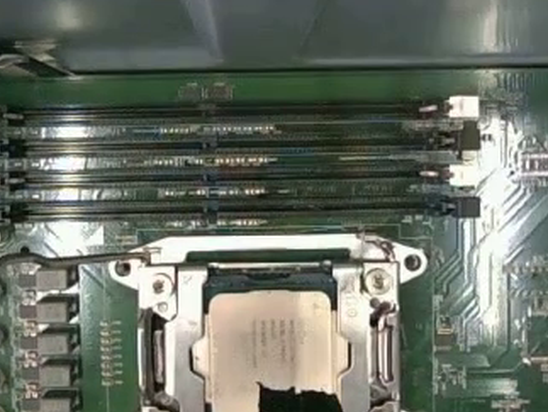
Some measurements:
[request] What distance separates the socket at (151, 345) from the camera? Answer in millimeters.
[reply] 220 millimeters
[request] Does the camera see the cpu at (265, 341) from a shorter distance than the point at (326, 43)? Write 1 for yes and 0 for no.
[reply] 0
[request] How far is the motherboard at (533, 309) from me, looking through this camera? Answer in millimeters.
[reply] 228 millimeters
